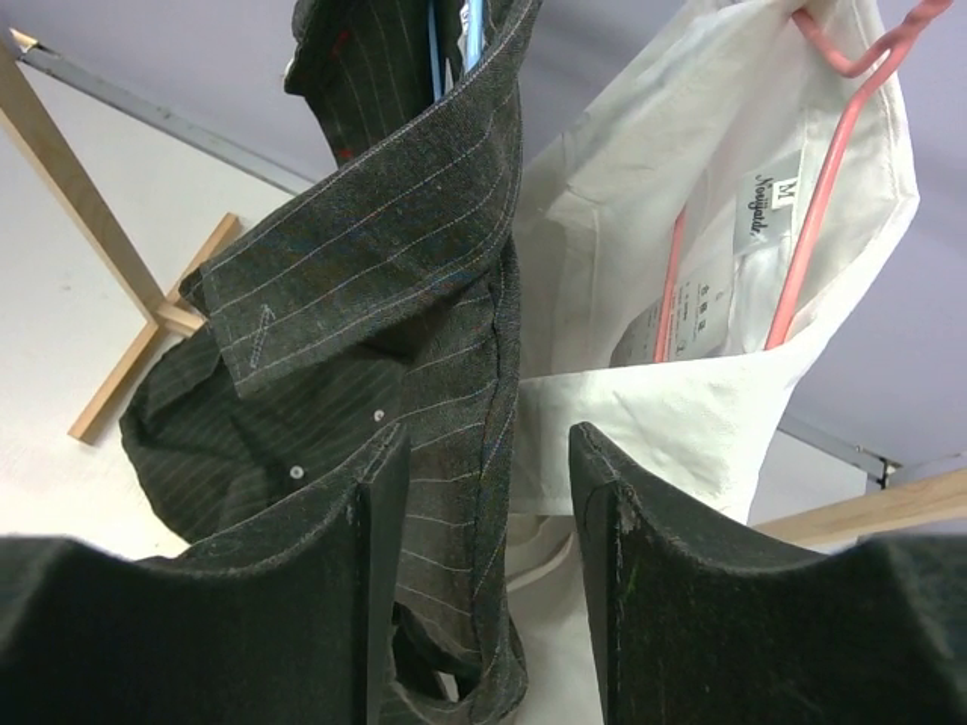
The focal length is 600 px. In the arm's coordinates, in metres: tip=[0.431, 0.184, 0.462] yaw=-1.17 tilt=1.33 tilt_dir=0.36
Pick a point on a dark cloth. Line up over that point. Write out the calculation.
Dark cloth: at (360, 310)
Spot straight below the gripper: (488, 434)
Gap right in the image ≈ -0.035 m
Gap up in the image ≈ 0.035 m
Image right, in the arm's axes = (cos(yaw), sin(yaw)) = (cos(-1.17), sin(-1.17)) = (0.390, -0.921)
Image up, in the arm's axes = (-sin(yaw), cos(yaw)) = (0.921, 0.390)
Move = gap right · image right + gap up · image up = -0.035 · (0.390, -0.921) + 0.035 · (0.921, 0.390) = (0.019, 0.046) m
New position = tip + move = (0.431, 0.184) + (0.019, 0.046) = (0.450, 0.230) m
Length of the move = √(0.019² + 0.046²) = 0.050 m
Lined up to begin with (within 0.02 m)? 0.050 ≥ 0.02, so no
